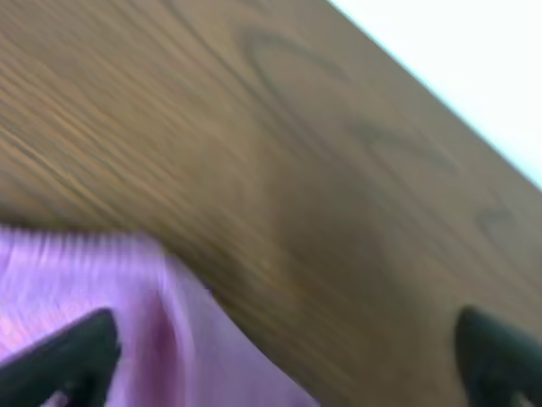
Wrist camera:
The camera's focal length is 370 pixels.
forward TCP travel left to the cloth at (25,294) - 49 mm
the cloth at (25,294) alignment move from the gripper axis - left: 107 mm / down: 27 mm
